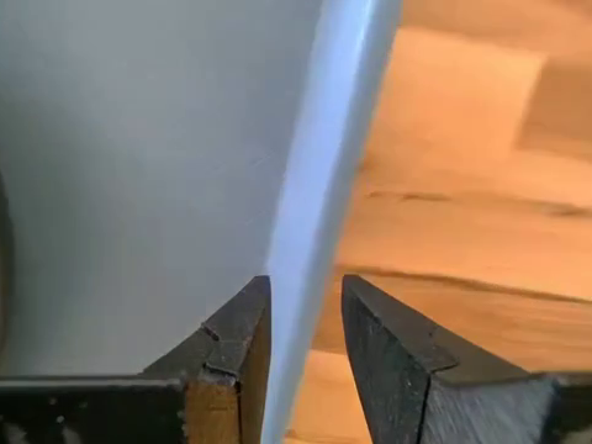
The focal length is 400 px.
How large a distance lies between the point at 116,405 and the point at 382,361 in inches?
2.21

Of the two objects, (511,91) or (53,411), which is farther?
(511,91)

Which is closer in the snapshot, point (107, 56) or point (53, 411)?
point (53, 411)

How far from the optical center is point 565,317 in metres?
0.180

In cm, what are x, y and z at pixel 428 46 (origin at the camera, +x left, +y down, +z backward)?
(-4.7, -6.3, -14.5)

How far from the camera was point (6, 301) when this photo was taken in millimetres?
161

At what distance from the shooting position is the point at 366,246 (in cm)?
16.4

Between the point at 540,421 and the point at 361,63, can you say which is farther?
the point at 361,63

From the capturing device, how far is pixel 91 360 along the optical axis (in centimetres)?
17.2

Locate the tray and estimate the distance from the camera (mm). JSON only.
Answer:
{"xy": [320, 185], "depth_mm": 151}

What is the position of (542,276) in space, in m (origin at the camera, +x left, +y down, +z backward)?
(-0.103, 0.023, -0.174)

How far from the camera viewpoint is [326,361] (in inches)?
6.96

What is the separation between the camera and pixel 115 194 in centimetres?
15.2

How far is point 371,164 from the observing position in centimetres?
15.5

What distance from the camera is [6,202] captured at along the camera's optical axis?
149 mm

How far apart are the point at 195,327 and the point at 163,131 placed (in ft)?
0.273

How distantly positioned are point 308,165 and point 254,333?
9.1 cm
